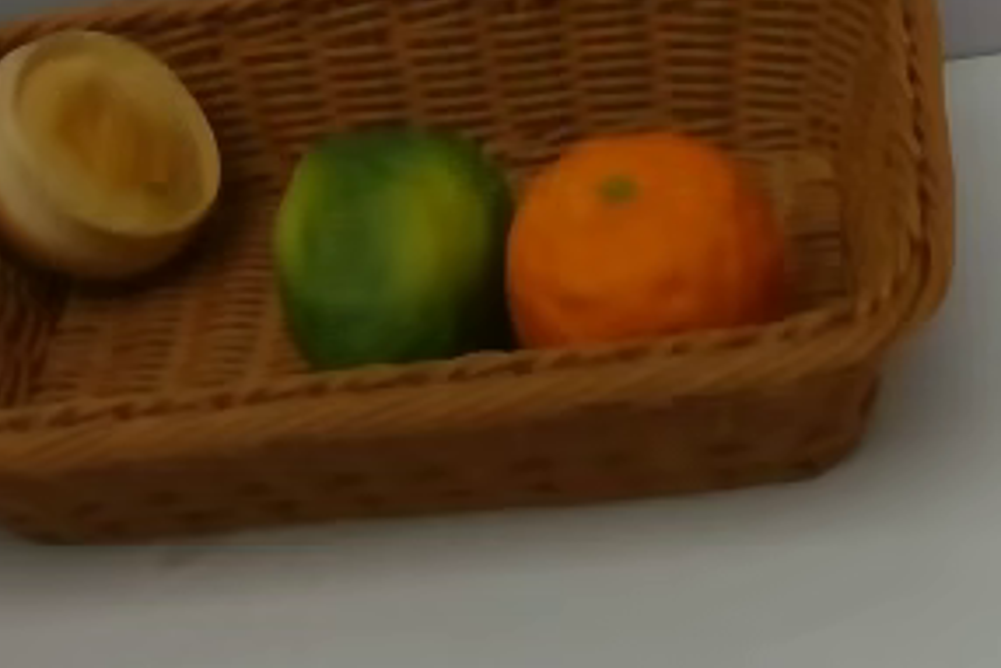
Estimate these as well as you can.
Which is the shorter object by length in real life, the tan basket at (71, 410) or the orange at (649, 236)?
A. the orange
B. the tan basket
A

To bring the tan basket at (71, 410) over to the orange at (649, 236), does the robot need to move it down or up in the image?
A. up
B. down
A

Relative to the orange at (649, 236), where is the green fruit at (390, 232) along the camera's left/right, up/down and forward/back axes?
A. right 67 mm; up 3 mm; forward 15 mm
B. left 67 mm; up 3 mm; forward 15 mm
B

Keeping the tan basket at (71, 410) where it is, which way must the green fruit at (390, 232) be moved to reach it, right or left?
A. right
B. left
B

